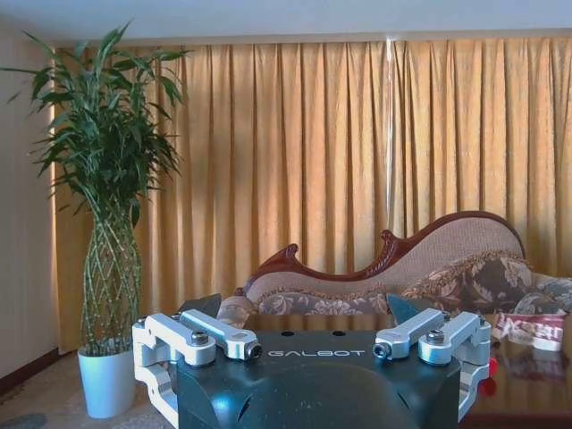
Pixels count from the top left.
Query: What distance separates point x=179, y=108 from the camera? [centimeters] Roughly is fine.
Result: Approximately 262 centimeters.
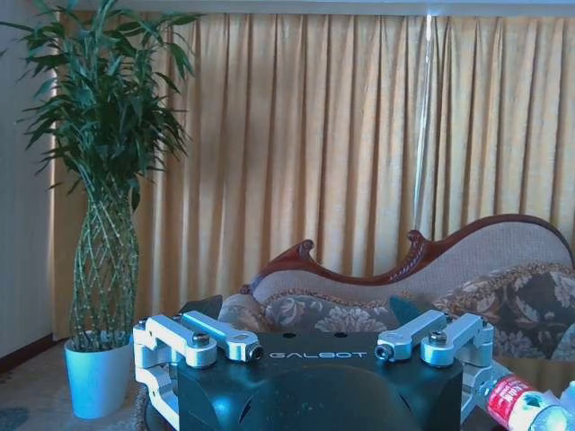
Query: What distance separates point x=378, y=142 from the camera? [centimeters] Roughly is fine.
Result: Approximately 234 centimeters.
